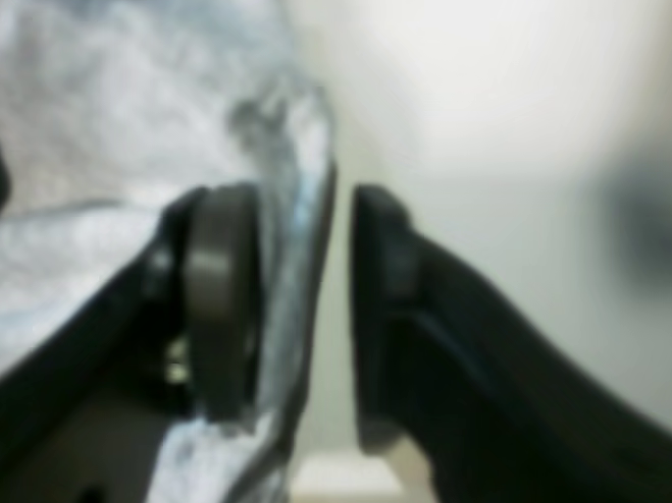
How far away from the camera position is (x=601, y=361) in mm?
139

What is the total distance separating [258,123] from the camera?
0.417 feet

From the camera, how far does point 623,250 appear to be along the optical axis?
13.6cm

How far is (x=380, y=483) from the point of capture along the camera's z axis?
14.9 centimetres

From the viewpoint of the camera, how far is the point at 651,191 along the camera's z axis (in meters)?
0.134

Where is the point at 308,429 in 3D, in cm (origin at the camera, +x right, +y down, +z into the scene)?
(-0.8, 4.8, 15.0)

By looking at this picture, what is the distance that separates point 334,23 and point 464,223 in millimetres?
58

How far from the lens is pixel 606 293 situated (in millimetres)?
137

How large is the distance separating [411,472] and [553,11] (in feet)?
0.387

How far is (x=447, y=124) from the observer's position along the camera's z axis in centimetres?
13.8

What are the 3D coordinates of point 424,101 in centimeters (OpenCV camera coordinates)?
(2.1, -3.7, 13.8)

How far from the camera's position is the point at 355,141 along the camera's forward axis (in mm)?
141

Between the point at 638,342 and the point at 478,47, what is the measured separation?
0.080 m

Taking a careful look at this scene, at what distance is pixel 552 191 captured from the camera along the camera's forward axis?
136mm

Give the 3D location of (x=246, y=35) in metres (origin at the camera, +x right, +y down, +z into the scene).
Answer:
(-0.021, -0.051, 0.132)

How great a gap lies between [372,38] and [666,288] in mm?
91

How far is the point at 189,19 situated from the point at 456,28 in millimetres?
64
